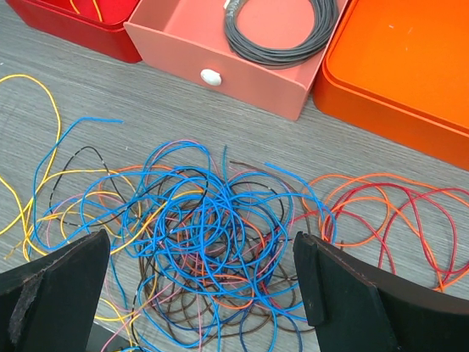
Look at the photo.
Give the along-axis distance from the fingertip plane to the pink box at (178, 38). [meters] 0.22 meters
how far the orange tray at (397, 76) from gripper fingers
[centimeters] 30 centimeters
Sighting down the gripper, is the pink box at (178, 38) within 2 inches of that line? yes
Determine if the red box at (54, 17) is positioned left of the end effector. yes
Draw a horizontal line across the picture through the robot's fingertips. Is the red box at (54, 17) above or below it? above
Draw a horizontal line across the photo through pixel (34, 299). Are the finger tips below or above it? above
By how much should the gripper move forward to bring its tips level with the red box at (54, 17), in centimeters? 29 centimeters
